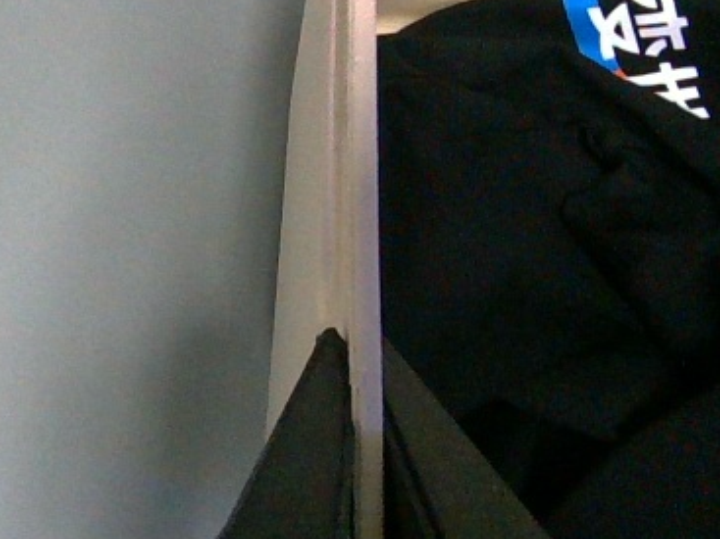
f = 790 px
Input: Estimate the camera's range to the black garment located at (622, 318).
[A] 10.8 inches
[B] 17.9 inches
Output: A
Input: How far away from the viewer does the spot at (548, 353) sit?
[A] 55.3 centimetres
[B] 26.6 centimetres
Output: B
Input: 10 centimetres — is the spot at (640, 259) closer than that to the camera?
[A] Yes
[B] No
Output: B
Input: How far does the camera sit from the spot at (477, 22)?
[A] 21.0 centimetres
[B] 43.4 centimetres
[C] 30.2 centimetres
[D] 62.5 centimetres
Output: C
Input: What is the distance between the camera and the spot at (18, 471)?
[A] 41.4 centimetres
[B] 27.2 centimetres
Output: B
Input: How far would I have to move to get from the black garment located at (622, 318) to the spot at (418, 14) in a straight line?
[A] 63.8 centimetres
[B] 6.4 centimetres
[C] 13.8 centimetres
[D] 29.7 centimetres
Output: C
